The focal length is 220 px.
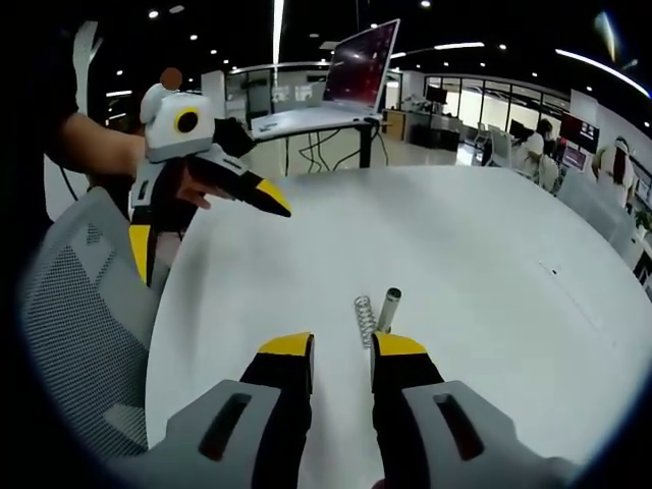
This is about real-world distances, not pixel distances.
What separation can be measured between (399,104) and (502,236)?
5888mm

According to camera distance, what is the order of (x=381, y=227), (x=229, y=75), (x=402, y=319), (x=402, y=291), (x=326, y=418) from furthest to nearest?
(x=229, y=75)
(x=381, y=227)
(x=402, y=291)
(x=402, y=319)
(x=326, y=418)

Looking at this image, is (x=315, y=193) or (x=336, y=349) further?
(x=315, y=193)

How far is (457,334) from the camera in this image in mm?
175

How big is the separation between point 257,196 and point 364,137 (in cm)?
50.7

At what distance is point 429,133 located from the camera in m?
4.124

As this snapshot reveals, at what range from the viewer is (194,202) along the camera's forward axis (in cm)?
22.8

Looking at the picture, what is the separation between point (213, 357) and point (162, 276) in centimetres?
16.3

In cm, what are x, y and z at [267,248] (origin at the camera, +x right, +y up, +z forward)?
(-9.3, -1.0, 28.9)

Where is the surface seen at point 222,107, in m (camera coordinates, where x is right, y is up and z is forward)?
(-2.909, 3.460, 4.269)

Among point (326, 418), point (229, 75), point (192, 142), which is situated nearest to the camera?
point (326, 418)

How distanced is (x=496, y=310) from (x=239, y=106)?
6243 mm

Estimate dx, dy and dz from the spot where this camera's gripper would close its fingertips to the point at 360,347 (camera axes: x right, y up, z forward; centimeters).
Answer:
(1.8, -3.3, 4.8)

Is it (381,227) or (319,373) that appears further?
(381,227)

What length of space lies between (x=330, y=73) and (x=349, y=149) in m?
2.979

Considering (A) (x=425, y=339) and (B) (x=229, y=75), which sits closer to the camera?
(A) (x=425, y=339)

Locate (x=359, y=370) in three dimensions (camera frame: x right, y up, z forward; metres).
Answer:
(0.020, -0.108, 0.156)

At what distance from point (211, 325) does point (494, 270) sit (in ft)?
1.185

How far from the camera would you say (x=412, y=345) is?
81mm

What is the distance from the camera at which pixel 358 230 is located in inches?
12.62

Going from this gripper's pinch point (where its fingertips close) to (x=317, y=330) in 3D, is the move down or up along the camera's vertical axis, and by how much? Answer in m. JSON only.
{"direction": "down", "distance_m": 0.022}

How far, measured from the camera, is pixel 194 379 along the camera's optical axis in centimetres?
13.4

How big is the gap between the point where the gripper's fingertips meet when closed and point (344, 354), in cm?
5.7

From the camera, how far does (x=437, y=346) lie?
167 mm

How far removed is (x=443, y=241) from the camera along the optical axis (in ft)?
0.974

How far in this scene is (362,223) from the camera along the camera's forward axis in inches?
13.26

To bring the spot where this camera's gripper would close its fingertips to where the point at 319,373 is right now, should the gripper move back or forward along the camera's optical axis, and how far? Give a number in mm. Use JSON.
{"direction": "forward", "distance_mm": 28}
